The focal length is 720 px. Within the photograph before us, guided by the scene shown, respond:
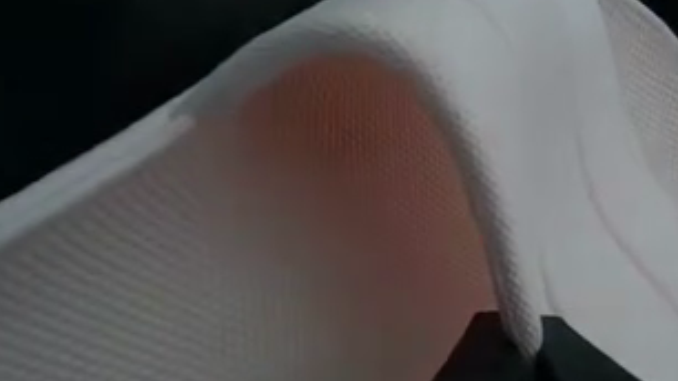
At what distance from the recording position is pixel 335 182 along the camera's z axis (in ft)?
0.474

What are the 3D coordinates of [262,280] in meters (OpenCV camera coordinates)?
(-0.015, 0.018, 0.149)

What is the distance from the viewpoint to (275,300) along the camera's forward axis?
0.495 ft

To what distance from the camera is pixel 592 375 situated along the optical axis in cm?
7.8

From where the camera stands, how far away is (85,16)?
15.9 centimetres

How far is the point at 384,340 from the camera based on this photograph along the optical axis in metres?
0.151

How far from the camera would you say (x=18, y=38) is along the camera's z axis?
0.494 feet

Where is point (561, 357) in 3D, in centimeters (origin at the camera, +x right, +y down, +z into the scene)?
(2.7, 2.0, 8.4)

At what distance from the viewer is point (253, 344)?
150mm

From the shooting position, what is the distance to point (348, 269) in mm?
150

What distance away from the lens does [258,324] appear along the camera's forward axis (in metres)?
0.150
